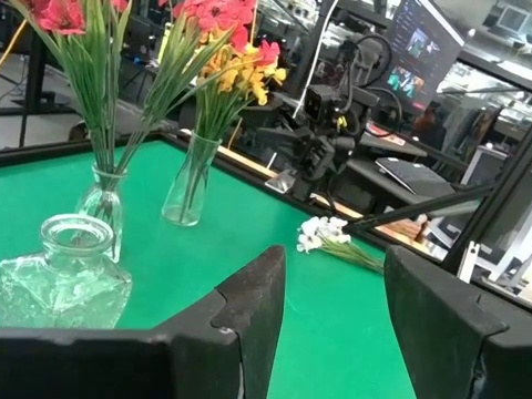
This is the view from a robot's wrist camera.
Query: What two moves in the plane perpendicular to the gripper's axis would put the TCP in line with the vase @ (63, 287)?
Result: left: 0.170 meters, then down: 0.083 meters
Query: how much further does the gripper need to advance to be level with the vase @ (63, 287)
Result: approx. 0.115 meters
